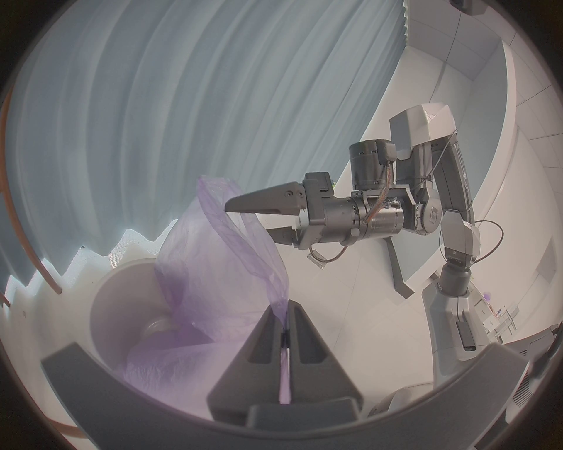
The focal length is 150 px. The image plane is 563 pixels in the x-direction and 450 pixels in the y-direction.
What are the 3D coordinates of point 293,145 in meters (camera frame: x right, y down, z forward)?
(0.072, -0.461, 0.801)

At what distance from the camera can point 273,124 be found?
0.606 meters

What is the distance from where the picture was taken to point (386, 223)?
15.7 centimetres

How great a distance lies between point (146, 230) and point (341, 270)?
0.991 m

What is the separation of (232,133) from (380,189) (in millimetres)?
585

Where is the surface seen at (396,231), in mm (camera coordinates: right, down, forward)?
(144, 7, 160)

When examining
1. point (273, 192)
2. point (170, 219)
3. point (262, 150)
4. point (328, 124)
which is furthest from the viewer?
point (328, 124)

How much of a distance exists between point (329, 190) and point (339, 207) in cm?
2.8

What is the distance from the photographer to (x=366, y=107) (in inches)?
44.03

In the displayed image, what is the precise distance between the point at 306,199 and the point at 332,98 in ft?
3.282

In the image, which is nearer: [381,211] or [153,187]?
[381,211]

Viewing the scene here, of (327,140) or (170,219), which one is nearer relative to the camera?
(170,219)

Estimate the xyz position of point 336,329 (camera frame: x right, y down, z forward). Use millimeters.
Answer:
(222, 419, 515)

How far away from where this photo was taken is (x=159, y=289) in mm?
261

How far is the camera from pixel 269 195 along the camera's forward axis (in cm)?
13.1

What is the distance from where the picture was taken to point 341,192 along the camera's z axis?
1.916 metres

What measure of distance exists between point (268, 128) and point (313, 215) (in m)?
0.641

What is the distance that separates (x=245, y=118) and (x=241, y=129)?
47 millimetres

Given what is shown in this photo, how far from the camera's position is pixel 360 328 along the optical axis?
554 mm

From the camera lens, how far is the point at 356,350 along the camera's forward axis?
1.484 feet

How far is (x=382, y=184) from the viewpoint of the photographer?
0.147m

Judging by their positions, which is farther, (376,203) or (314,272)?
(314,272)

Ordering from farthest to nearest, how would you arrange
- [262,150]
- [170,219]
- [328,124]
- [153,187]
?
[328,124], [262,150], [170,219], [153,187]
